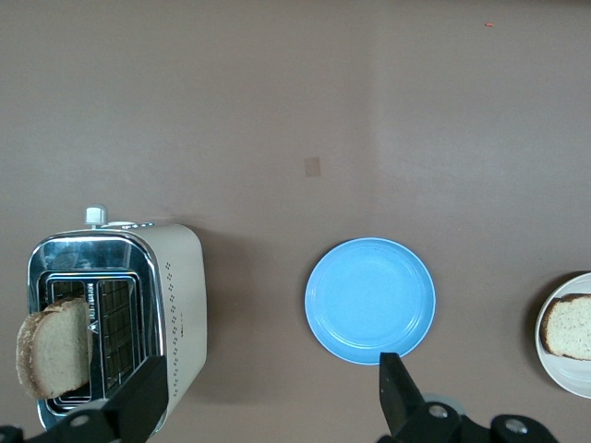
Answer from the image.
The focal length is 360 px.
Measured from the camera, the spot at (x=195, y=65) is 21.9 in away.
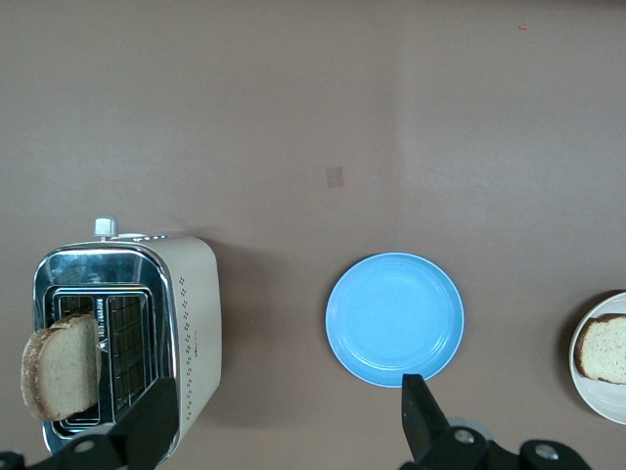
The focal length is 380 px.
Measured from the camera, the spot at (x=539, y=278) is 22.0 in away.
